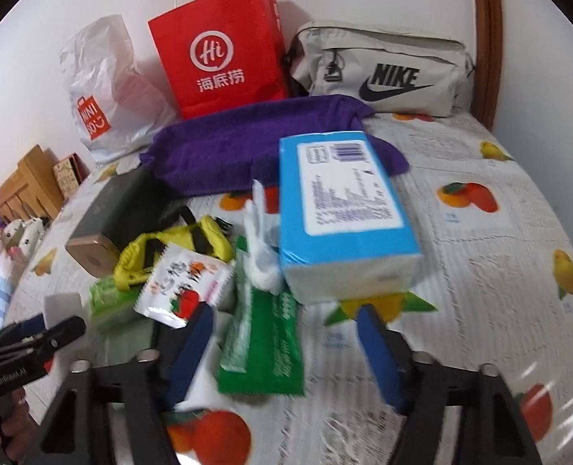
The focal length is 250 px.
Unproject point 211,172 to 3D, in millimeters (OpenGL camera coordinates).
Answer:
(-86, 69, -274)

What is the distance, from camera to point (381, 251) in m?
0.142

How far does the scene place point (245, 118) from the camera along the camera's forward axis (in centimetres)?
41.9

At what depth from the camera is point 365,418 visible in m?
0.119

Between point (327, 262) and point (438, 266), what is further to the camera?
point (438, 266)

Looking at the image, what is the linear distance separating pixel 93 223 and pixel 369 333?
0.866 feet

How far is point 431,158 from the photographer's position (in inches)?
11.43

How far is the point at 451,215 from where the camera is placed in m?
0.219

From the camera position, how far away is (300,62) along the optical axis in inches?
15.79

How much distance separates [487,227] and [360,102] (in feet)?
0.955

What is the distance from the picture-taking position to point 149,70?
0.464 metres

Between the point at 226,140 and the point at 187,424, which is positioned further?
the point at 226,140

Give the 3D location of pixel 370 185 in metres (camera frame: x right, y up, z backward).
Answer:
(0.063, 0.036, -0.178)

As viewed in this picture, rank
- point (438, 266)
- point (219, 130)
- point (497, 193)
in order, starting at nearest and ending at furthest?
point (438, 266)
point (497, 193)
point (219, 130)

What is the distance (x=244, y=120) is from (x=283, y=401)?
43.1 cm

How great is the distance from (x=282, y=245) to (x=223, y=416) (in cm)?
12.6

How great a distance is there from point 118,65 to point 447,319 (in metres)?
0.613

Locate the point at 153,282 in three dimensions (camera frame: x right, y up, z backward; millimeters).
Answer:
(-101, -37, -168)

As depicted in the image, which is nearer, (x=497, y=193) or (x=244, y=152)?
(x=497, y=193)

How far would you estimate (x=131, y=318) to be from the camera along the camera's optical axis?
0.599 ft

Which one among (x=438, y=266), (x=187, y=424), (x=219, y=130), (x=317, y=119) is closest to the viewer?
(x=187, y=424)

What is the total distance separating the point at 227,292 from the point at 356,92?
1.302 ft

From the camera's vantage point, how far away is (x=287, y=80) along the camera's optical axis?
42.7 centimetres
